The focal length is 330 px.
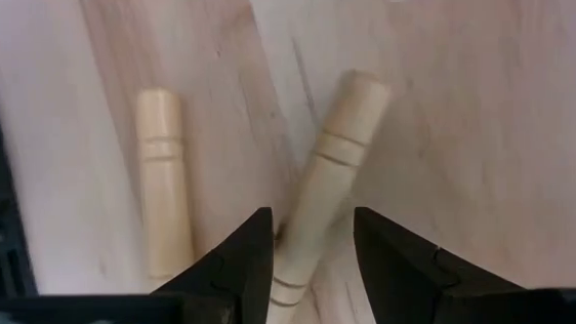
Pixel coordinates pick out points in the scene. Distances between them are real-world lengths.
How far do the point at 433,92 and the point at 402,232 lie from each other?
0.049m

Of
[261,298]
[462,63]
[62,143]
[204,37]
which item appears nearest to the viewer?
[261,298]

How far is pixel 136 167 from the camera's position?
0.139m

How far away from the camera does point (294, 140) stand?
120 millimetres

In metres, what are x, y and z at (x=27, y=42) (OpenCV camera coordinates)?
(-0.123, -0.056, 0.157)

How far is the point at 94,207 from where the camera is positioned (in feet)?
0.479

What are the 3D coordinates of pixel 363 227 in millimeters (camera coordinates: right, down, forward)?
(21, 18, 94)

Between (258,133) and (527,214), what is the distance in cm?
9.1

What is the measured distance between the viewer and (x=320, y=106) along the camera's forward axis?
117 millimetres

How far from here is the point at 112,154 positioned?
14.3 centimetres

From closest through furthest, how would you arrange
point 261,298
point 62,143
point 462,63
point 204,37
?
1. point 261,298
2. point 462,63
3. point 204,37
4. point 62,143

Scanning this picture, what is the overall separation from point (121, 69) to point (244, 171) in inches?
2.79

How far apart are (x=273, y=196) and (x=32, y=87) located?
0.422 feet

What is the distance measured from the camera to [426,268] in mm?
66

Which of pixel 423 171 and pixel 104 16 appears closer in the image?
pixel 423 171

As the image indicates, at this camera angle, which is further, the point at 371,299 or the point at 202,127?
the point at 202,127

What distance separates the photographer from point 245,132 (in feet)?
0.410

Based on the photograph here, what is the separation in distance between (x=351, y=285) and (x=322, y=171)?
4.3 cm

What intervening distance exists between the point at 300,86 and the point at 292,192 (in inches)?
1.48

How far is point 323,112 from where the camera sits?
0.382 feet

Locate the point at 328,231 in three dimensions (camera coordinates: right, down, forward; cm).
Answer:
(1.4, 2.4, 11.6)

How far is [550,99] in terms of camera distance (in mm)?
98

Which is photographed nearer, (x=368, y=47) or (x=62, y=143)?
(x=368, y=47)
